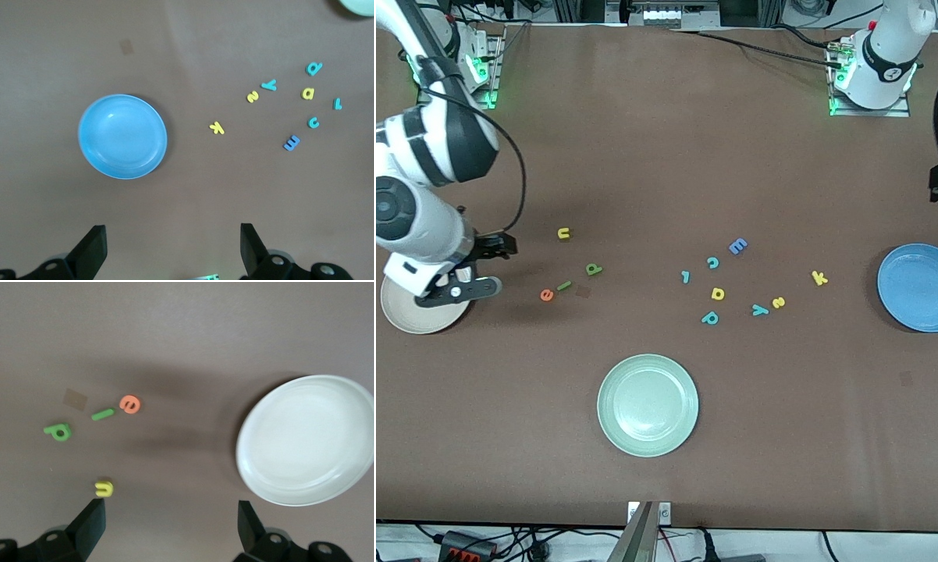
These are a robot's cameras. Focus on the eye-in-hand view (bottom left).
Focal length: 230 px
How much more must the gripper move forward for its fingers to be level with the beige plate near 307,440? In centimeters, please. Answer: Approximately 16.6 centimeters
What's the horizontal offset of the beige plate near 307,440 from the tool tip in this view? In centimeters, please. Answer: 18.7 centimeters to the right
